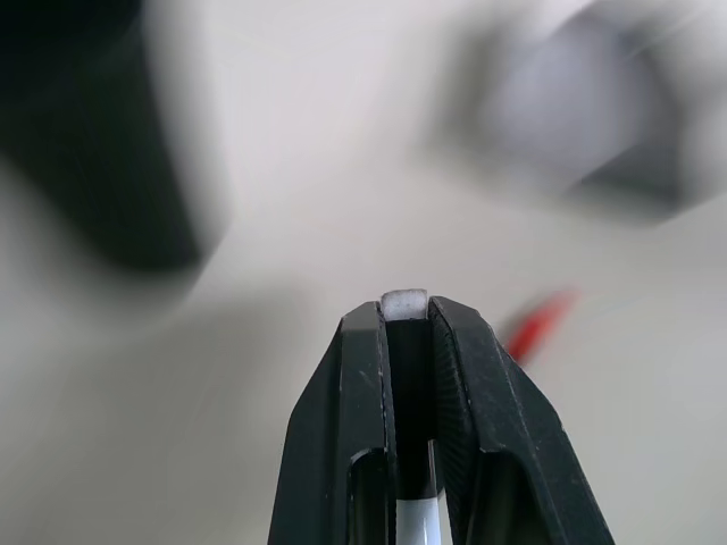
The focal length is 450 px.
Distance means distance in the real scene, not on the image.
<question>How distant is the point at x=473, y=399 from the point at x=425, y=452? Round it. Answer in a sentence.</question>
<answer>Taking depth into account, the point at x=425, y=452 and the point at x=473, y=399 are 1 inch apart.</answer>
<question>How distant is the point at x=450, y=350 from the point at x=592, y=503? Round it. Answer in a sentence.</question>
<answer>Taking depth into account, the point at x=592, y=503 and the point at x=450, y=350 are 1 inch apart.</answer>
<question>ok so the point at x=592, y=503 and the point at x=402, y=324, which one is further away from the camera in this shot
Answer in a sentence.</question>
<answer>As for the point at x=592, y=503 and the point at x=402, y=324, the farther away is the point at x=402, y=324.</answer>
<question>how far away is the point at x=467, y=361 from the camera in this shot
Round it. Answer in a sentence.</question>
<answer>Along the camera's viewing axis, the point at x=467, y=361 is 3 inches out.</answer>
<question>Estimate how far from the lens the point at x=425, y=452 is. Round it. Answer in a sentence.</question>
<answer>Judging by eye, the point at x=425, y=452 is 3 inches from the camera.</answer>
